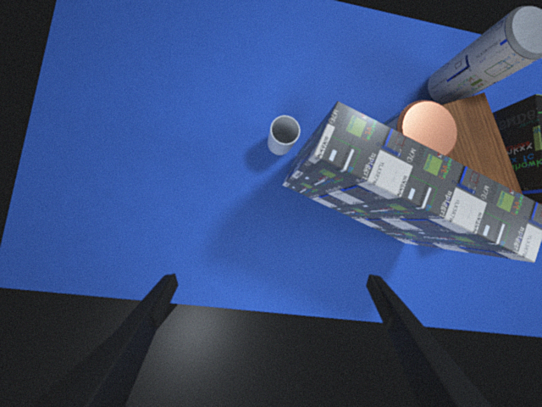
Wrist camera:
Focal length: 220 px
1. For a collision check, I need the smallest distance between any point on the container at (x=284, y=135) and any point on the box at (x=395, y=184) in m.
0.01
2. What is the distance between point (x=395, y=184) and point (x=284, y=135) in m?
0.20
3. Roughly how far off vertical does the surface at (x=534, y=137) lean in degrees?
0
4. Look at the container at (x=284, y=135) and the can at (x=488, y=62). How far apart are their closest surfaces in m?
0.25
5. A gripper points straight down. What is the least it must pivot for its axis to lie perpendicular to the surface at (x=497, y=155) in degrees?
0
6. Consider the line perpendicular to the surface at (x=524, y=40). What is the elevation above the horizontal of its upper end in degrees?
90
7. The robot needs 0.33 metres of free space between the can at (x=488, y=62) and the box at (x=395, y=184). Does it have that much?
no
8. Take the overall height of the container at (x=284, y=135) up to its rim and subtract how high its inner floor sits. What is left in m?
0.05
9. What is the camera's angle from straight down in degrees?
7
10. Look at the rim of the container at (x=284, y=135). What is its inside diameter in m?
0.04
